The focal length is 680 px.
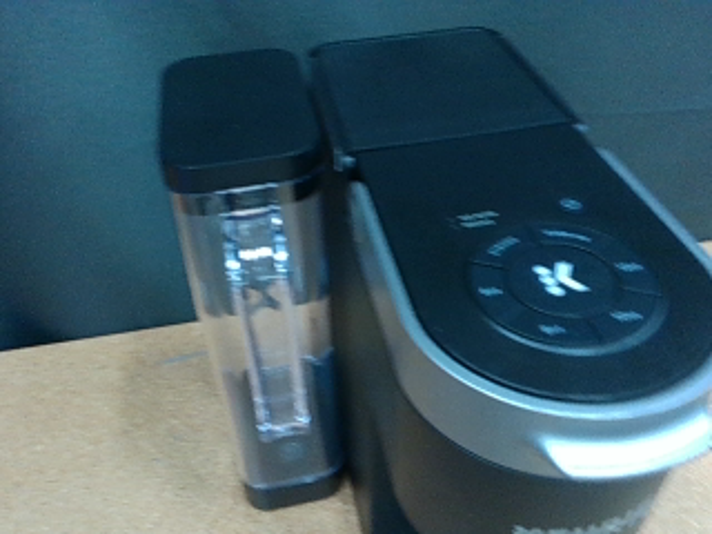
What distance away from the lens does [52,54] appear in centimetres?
48.0

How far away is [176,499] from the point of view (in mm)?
519

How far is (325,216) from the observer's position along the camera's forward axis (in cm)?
35.7

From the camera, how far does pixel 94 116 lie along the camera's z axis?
1.688 ft

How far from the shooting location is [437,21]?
0.520 m

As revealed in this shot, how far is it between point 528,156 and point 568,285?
0.087m

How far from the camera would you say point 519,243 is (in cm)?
25.9

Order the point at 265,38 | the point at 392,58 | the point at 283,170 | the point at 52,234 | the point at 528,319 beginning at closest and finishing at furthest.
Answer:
1. the point at 528,319
2. the point at 283,170
3. the point at 392,58
4. the point at 265,38
5. the point at 52,234

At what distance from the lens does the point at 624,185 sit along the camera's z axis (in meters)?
0.289

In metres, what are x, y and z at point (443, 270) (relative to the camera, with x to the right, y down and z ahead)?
(0.028, 0.001, 0.249)

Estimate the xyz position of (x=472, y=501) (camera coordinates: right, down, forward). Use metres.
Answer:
(0.038, 0.085, 0.248)

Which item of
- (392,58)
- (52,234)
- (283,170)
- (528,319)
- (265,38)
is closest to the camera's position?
(528,319)

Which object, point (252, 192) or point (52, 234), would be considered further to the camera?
point (52, 234)

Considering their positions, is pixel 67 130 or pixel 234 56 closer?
pixel 234 56

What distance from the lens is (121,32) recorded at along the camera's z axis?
481 millimetres

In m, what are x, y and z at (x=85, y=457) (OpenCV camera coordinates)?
(-0.225, 0.152, 0.548)

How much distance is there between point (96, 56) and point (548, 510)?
0.427 metres

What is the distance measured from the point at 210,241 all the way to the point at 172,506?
0.272 metres

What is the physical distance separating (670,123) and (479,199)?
38.7 cm

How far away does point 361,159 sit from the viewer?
310 mm

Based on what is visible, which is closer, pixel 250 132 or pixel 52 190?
pixel 250 132

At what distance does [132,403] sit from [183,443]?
0.219 feet

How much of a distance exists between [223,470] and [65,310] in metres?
0.222
